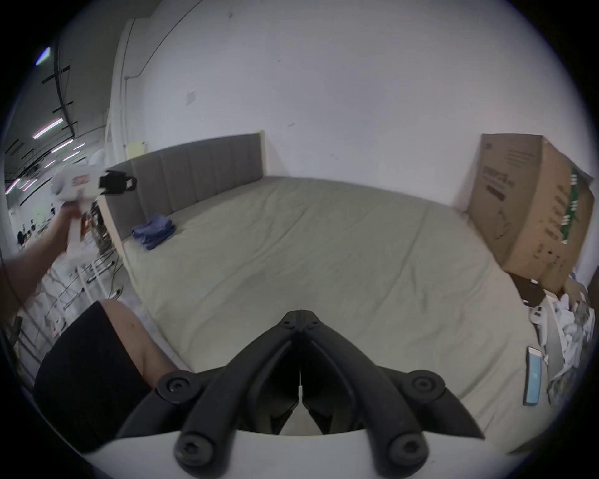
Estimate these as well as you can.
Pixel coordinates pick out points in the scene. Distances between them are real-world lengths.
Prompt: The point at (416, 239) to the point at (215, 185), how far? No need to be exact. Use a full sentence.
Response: As the crow flies, the point at (416, 239) to the point at (215, 185) is 111 cm.

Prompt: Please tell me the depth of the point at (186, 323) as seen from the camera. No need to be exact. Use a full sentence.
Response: The distance from the camera to the point at (186, 323) is 29 cm.

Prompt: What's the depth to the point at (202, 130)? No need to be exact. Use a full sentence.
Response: The point at (202, 130) lies at roughly 155 cm from the camera.

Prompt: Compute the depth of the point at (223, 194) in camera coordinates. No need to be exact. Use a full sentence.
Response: Along the camera's viewing axis, the point at (223, 194) is 100 cm out.

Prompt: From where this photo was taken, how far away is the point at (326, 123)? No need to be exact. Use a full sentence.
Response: The point at (326, 123) is at a depth of 101 cm.

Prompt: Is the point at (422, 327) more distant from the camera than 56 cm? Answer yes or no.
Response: No.

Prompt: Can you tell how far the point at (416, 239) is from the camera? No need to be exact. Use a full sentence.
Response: The distance between the lens and the point at (416, 239) is 52 cm.

